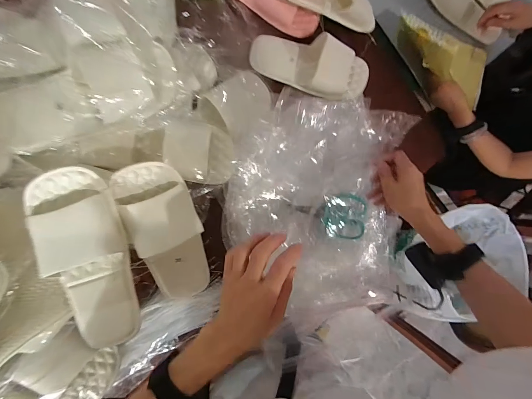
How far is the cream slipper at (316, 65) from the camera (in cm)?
52.7
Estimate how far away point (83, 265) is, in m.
0.330
